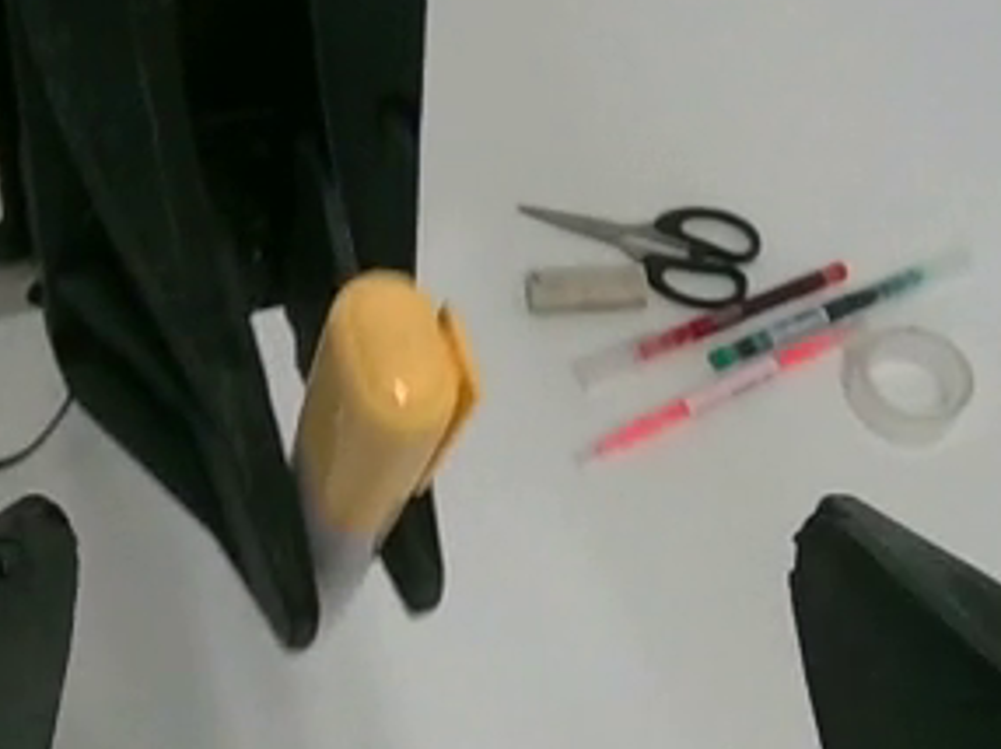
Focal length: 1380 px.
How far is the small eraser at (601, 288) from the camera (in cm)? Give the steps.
Real size ≈ 5.6 cm
Edge pixels: (526, 288), (649, 288)
Size in the image = 649 - 526 = 123 px
Depth = focal length × real size / size in the image = 1380 × 5.6 / 123 = 62.8 cm
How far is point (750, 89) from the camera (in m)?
0.72
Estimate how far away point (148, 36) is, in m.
0.20
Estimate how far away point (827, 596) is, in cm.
13.8
